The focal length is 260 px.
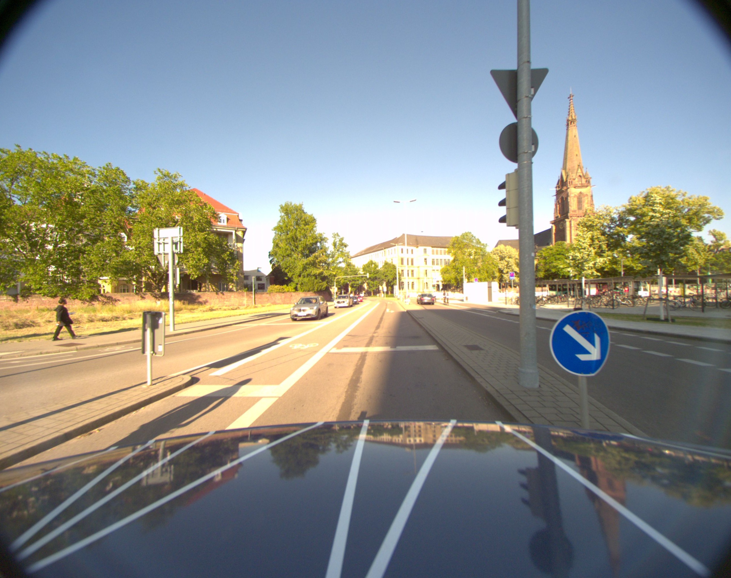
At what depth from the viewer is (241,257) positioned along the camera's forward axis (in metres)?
51.8

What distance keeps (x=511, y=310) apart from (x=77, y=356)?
24017 millimetres

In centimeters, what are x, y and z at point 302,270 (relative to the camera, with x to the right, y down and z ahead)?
(-1318, -437, 5229)

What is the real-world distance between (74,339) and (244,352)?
838 cm

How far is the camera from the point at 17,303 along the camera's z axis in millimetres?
29791

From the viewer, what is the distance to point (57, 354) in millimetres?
8583

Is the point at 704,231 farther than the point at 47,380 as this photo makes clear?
Yes

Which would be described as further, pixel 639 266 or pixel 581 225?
pixel 581 225

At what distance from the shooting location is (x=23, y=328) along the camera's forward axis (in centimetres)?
1287

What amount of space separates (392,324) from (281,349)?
6573 mm

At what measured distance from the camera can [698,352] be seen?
21.4ft

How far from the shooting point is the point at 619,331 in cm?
961

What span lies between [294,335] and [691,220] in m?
68.8

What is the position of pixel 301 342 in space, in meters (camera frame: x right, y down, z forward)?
(-2.38, 1.84, 9.40)

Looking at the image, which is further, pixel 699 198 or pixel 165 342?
pixel 699 198

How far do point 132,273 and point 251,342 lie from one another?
32.7 metres

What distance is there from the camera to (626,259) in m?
50.4

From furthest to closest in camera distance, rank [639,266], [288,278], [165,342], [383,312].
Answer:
1. [288,278]
2. [383,312]
3. [639,266]
4. [165,342]

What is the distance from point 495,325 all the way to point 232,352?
10961 mm

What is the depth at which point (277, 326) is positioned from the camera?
15.1 m

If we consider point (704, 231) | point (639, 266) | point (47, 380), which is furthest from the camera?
point (704, 231)

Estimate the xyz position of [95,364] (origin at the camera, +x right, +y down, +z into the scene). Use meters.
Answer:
(-7.80, 2.07, 7.36)

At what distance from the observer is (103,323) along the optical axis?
1567 centimetres
